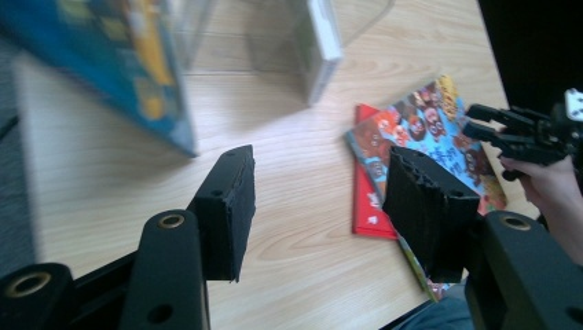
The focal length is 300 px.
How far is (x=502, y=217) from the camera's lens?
0.07 meters

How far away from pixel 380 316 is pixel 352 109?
0.27 meters

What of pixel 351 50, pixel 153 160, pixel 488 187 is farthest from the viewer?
pixel 488 187

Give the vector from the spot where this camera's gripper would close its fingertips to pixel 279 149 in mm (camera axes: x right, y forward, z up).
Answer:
(-23, 232, 20)

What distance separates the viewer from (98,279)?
0.06m

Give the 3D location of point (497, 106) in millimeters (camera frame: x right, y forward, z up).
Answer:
(428, 617, 122)

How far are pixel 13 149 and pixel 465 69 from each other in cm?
104.7

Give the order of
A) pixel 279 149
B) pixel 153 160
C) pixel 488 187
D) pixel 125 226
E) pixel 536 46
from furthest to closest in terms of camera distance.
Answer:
pixel 536 46 → pixel 488 187 → pixel 279 149 → pixel 153 160 → pixel 125 226

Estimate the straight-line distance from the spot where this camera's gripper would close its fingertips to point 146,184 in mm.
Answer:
212

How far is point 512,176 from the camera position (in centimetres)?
49.0

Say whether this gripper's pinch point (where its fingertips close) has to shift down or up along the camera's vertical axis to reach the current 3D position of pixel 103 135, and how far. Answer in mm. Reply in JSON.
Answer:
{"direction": "up", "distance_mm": 28}

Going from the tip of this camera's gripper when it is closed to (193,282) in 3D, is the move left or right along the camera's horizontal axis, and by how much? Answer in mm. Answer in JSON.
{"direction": "left", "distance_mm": 27}

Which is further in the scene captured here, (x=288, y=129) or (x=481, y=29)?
(x=481, y=29)

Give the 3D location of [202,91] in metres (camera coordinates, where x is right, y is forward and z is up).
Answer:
(-0.093, 0.311, 0.077)

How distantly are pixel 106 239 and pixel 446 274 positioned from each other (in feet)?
0.85

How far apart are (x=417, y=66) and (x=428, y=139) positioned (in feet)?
0.47

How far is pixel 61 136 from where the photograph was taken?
24.4cm

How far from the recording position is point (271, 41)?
1.016 ft

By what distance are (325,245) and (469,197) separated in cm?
29.0

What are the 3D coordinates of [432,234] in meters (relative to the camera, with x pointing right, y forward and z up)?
(0.037, 0.078, -0.018)

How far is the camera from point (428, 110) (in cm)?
46.3

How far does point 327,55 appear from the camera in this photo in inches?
9.57

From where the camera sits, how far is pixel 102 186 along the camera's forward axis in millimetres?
252

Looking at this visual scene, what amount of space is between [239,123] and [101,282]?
272 mm

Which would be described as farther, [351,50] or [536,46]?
[536,46]

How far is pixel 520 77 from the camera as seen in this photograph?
1.18m
